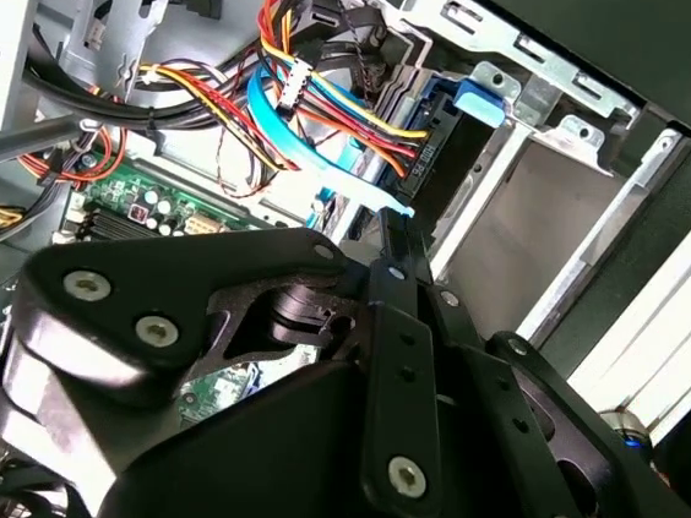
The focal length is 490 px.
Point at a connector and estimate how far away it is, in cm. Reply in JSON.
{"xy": [206, 4], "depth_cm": 27.7}
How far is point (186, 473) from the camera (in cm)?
6.1
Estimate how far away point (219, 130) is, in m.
0.306
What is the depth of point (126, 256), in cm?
8.1
